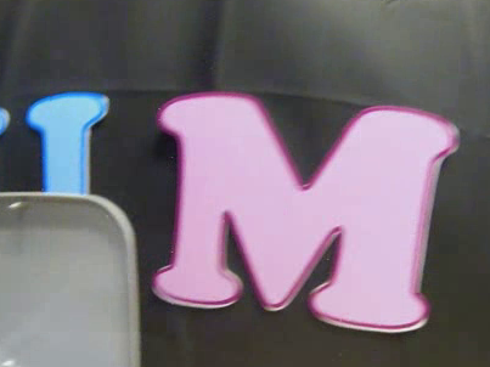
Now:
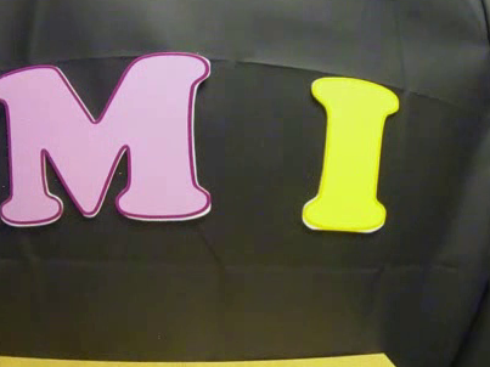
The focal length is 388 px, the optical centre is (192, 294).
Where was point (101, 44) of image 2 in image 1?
[319, 79]
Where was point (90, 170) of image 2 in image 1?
[286, 251]
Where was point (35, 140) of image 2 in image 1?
[217, 196]
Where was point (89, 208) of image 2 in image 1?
[275, 299]
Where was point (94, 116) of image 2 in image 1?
[302, 178]
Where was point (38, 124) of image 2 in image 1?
[223, 175]
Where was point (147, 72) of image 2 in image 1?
[378, 131]
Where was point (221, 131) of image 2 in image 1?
[456, 227]
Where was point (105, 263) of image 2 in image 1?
[280, 363]
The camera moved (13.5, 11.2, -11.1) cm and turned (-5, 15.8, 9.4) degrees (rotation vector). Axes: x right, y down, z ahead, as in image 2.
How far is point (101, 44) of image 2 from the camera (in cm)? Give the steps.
Match in image 1: (319, 79)
Lens distortion: too large to triangulate
Estimated depth ~ 47.8 cm
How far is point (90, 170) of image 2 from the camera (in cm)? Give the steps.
Match in image 1: (286, 251)
Lens distortion: too large to triangulate
Estimated depth ~ 55.9 cm
